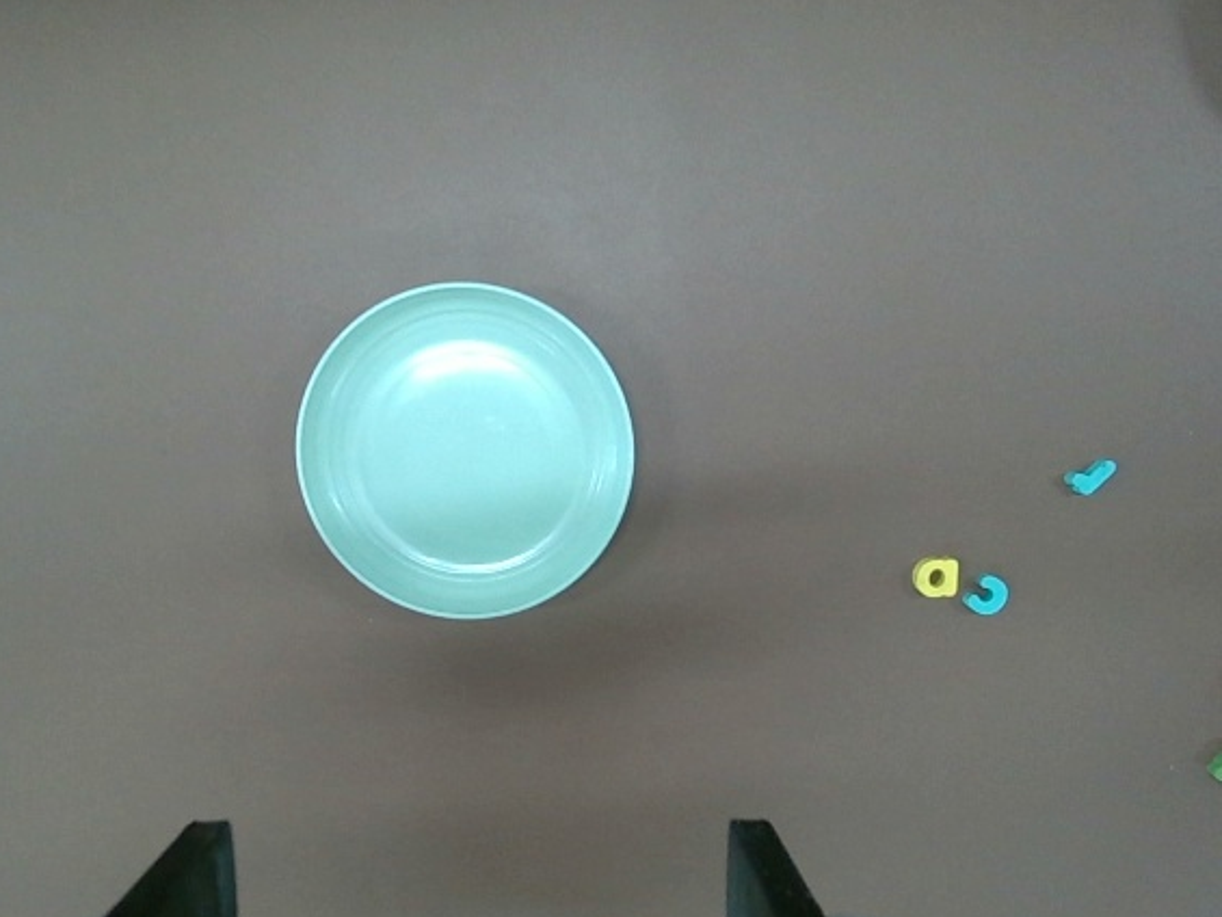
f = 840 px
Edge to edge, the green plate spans 19.7 cm.
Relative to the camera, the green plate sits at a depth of 50.8 cm.
